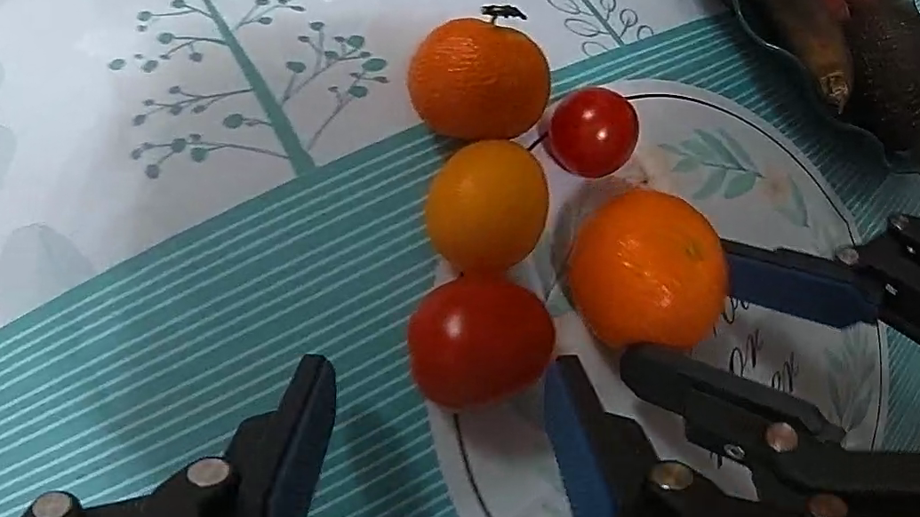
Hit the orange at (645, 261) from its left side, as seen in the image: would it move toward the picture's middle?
no

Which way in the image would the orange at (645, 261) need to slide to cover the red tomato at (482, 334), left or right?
left

